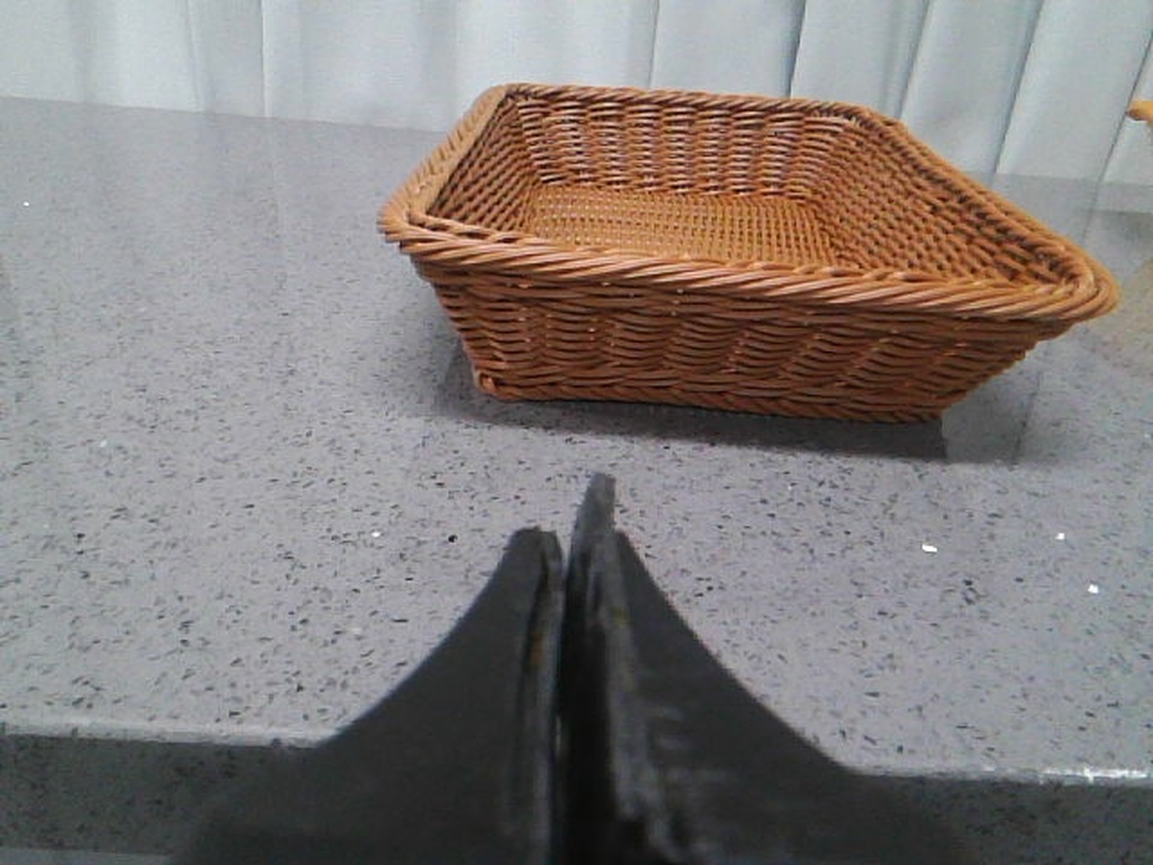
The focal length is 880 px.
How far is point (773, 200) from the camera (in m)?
0.55
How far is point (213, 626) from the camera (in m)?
0.21
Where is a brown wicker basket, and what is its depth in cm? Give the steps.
Location: (739, 307)
Opposite edges: (382, 232), (1110, 275)
Apparent span = sqrt((1110 - 382)^2 + (275 - 232)^2) = 729 px
Real span ≈ 23.4 cm
Depth = focal length * real span / apparent span = 880 * 23.4 / 729 = 28.2 cm
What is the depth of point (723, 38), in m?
0.71
